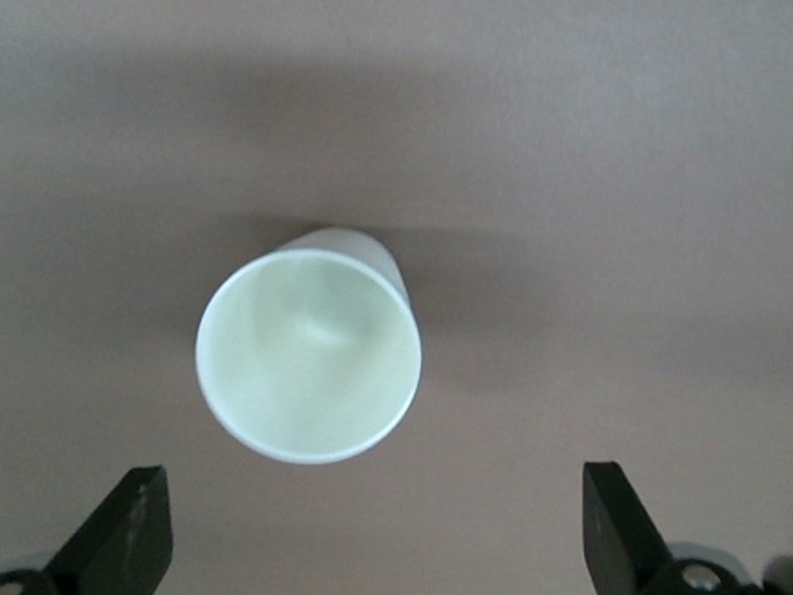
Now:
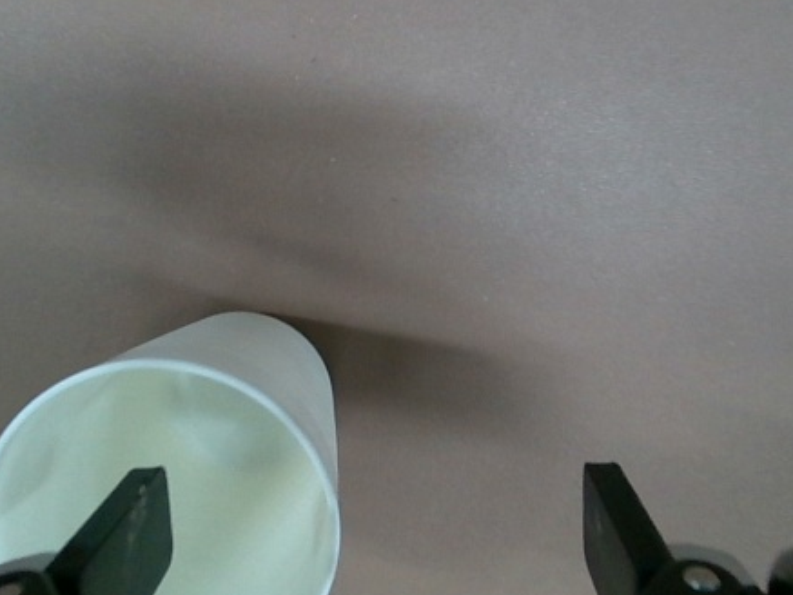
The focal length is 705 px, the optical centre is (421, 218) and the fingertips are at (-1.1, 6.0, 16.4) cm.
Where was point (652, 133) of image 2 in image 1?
[605, 50]
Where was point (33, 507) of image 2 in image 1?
[236, 389]
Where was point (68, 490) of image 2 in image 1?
[247, 376]
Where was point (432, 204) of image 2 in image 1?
[451, 130]
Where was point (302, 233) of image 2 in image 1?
[358, 165]
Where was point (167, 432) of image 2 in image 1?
[292, 322]
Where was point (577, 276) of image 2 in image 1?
[566, 167]
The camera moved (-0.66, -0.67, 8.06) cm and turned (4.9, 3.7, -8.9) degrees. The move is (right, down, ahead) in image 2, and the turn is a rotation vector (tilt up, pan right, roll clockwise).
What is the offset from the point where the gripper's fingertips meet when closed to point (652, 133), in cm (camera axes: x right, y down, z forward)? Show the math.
Match in image 1: (605, 50)
Lens distortion: small
Corrected for the turn = (605, 50) rotated by (-4.9, -3.7, 8.9) degrees = (573, 140)
Disparity in x = 573 - 652 = -79 px
Pixels from centre = 573 - 421 = 152 px
Depth = (focal length * move right - pixels from centre * move ahead) / disparity = (705 * (-0.66) - 152 * 8.06) / (-79) = (-465.3 - 1225.12) / (-79) = -1690.42 / (-79) = 21.4 cm
Right of the camera = (x - centre x) * depth / focal length = (652 - 421) * 21.4 / 705 = 7.0 cm
Down from the camera = (y - centre y) * depth / focal length = (133 - 218) * 21.4 / 705 = -2.6 cm
From the fingertips = (right, down, depth) - fingertips = (7.0, -2.6, 21.4) - (-1.1, 6.0, 16.4) = (8.1, -8.6, 5.0) cm
Between the fingers? no
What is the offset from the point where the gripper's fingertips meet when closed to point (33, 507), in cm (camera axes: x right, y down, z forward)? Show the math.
Match in image 1: (236, 389)
Lens distortion: small
Corrected for the turn = (236, 389) rotated by (-4.9, -3.7, 8.9) degrees = (151, 422)
Disparity in x = 151 - 33 = 118 px
Pixels from centre = 151 - 421 = -270 px
Depth = (focal length * move right - pixels from centre * move ahead) / disparity = (705 * (-0.66) - (-270) * 8.06) / 118 = (-465.3 - (-2176.2)) / 118 = 1710.9 / 118 = 14.5 cm
Right of the camera = (x - centre x) * depth / focal length = (33 - 421) * 14.5 / 705 = -8.0 cm
Down from the camera = (y - centre y) * depth / focal length = (507 - 218) * 14.5 / 705 = 5.9 cm
From the fingertips = (right, down, depth) - fingertips = (-8.0, 5.9, 14.5) - (-1.1, 6.0, 16.4) = (-6.9, -0.1, -1.9) cm
Between the fingers? no
